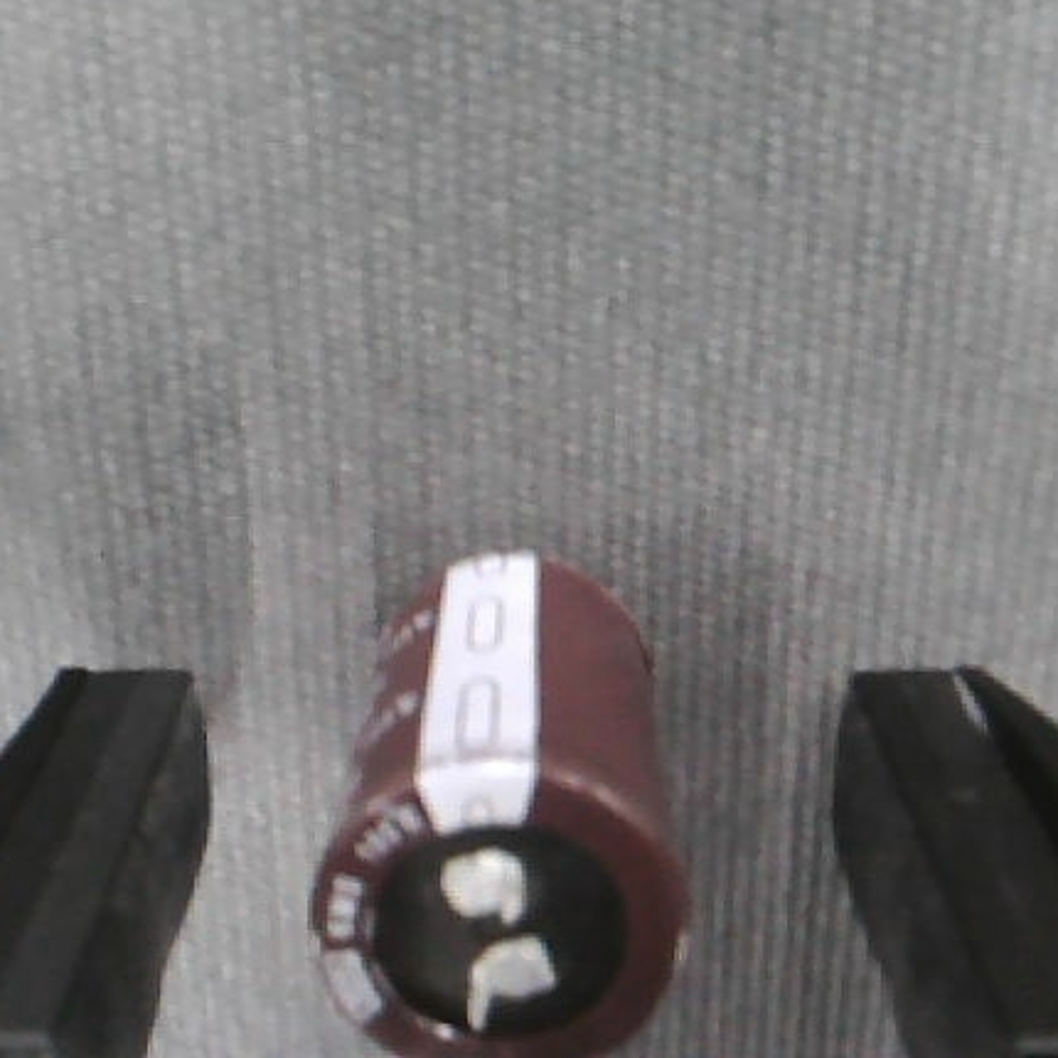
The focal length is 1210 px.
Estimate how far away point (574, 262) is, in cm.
11.5
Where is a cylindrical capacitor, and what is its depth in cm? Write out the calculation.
Position in the image: (503, 879)
Opposite edges: (348, 805), (665, 805)
Span in the image = 665 - 348 = 317 px
Physical span ~ 2.4 cm
Distance = focal length * physical span / span in the image = 1210 * 2.4 / 317 = 9.2 cm
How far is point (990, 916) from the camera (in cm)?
7.9
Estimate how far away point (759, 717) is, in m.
0.129
